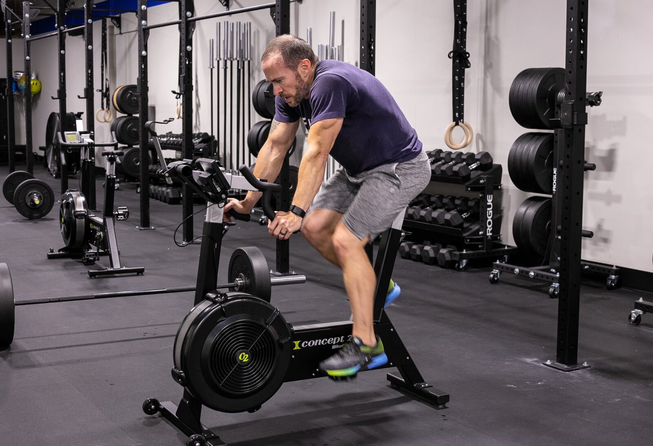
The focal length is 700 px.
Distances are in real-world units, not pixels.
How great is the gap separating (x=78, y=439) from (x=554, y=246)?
131 inches

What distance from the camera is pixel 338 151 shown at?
2494 mm

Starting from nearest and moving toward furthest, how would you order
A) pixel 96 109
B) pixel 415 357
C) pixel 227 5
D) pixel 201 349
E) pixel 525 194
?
pixel 201 349 < pixel 415 357 < pixel 525 194 < pixel 227 5 < pixel 96 109

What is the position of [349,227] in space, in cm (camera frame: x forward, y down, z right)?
(244, 2, 8)

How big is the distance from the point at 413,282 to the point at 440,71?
209 cm

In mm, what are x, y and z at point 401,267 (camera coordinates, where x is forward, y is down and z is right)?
(5367, 344, 573)

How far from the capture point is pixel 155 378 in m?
2.95

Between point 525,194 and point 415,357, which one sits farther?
point 525,194

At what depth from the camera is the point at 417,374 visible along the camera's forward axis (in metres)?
2.77

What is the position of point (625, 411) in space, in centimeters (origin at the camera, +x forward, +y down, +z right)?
(263, 71, 112)

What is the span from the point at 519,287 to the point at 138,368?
271cm

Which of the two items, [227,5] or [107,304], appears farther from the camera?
[227,5]

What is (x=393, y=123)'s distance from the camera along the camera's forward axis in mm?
2479

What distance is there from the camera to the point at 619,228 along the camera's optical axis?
4.70m

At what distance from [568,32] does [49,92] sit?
560 inches

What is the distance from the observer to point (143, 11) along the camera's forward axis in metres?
6.56

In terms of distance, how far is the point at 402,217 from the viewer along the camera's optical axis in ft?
8.48

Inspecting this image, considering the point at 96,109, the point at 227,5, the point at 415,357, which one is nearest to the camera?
the point at 415,357

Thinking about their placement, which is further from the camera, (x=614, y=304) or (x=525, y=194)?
(x=525, y=194)

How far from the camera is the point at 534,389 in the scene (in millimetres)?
2869

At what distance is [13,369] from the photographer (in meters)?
3.04

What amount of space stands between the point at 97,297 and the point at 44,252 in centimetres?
272

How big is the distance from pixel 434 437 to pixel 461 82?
3.85 metres
